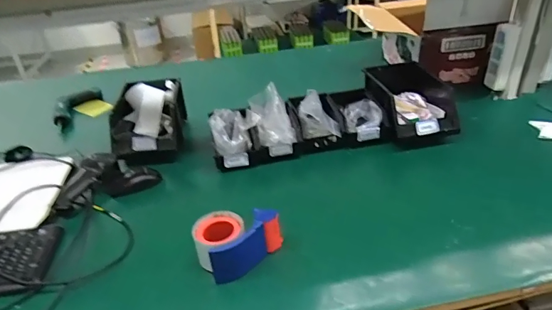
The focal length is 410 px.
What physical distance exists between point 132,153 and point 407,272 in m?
0.683

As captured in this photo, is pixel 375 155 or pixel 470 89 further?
pixel 470 89

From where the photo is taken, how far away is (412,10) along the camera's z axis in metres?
1.511

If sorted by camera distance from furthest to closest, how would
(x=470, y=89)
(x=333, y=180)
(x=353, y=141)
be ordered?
1. (x=470, y=89)
2. (x=353, y=141)
3. (x=333, y=180)

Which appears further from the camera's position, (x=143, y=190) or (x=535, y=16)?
(x=535, y=16)

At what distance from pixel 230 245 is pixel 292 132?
396 mm

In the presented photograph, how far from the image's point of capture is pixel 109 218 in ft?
2.793

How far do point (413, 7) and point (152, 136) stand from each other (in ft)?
3.545

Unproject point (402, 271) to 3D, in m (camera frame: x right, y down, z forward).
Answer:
(0.223, 0.204, 0.724)

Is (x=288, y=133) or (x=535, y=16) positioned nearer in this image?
(x=288, y=133)

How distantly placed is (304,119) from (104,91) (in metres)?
1.006

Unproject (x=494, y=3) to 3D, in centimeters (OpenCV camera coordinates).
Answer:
(63.5, -44.3, 120.0)

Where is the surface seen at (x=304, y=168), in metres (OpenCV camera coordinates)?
(0.064, 0.032, 0.944)

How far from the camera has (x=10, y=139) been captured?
145.1 centimetres

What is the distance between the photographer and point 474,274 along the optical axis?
28.06 inches

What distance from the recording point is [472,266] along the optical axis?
71.5 cm

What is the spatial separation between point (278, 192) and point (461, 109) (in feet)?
2.009

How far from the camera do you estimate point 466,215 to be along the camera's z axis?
79.0cm

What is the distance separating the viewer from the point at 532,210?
813 mm

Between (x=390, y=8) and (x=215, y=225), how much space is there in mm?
1172

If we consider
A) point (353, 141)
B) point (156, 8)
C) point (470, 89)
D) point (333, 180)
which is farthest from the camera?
point (470, 89)

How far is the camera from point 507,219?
78.9cm

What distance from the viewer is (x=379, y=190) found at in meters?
0.891
